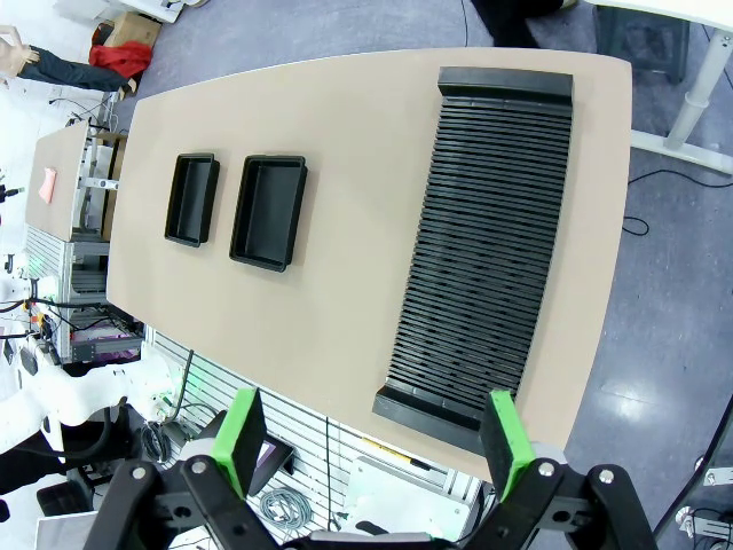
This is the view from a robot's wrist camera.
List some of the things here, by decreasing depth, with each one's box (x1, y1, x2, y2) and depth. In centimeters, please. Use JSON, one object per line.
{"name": "red cloth", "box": [89, 41, 152, 78], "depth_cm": 244.9}
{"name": "cardboard box", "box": [104, 13, 161, 47], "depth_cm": 236.2}
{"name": "cardboard box", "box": [101, 133, 127, 242], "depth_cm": 199.8}
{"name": "dark grey stool", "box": [594, 6, 689, 84], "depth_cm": 98.4}
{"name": "coiled grey cable", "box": [260, 488, 313, 537], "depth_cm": 87.6}
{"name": "black plastic tray", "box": [165, 154, 220, 247], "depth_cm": 82.2}
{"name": "black plastic tray", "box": [230, 156, 307, 272], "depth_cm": 70.6}
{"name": "black slotted rack", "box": [373, 68, 573, 454], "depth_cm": 49.6}

